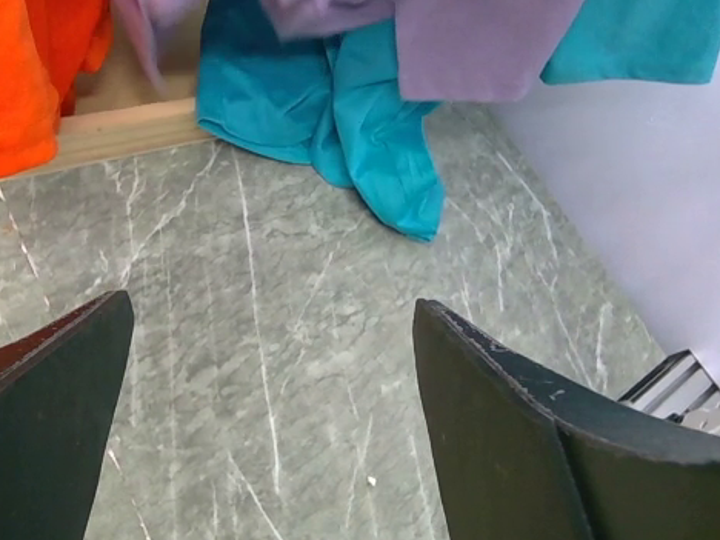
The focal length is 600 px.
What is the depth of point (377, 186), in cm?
58.5
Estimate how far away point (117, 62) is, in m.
0.58
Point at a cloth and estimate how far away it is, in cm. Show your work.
Position in the image: (306, 102)
Edge pixels: (204, 26), (425, 141)
Span in pixels = sqrt((425 - 204)^2 + (141 - 26)^2) = 249 px
Physical span ≈ 24.3 cm
Depth = focal length * physical span / span in pixels = 600 * 24.3 / 249 = 58.6 cm
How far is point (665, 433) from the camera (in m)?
0.07
